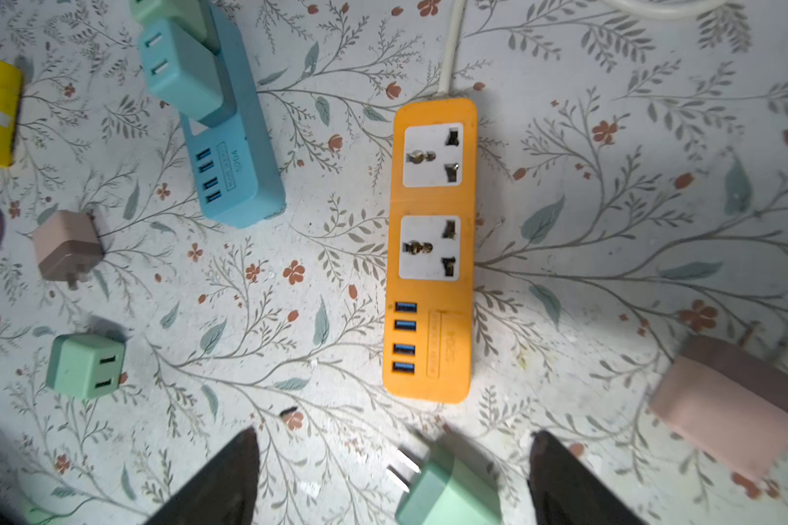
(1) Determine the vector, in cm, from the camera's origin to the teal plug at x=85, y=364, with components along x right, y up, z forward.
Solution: (-24.1, -7.6, 25.5)
